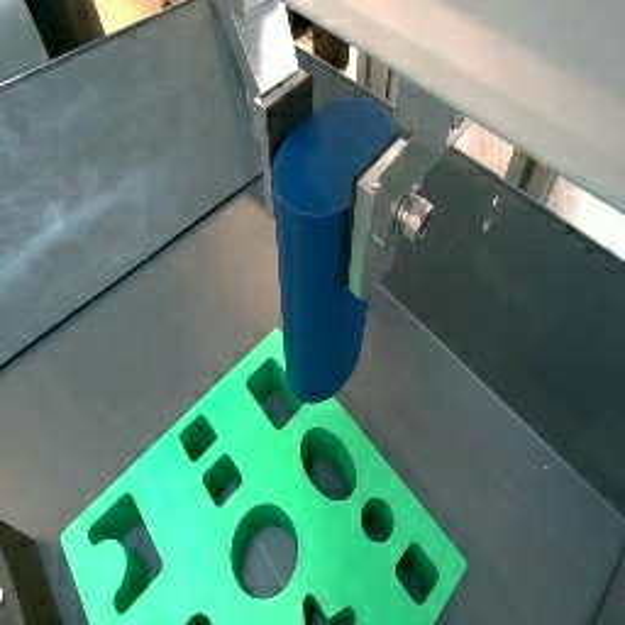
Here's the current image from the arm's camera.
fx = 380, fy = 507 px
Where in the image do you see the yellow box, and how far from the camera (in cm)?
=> No yellow box visible.
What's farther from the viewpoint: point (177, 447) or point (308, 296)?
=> Point (177, 447).
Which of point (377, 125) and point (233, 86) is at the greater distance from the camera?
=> Point (233, 86).
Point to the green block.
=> (255, 501)
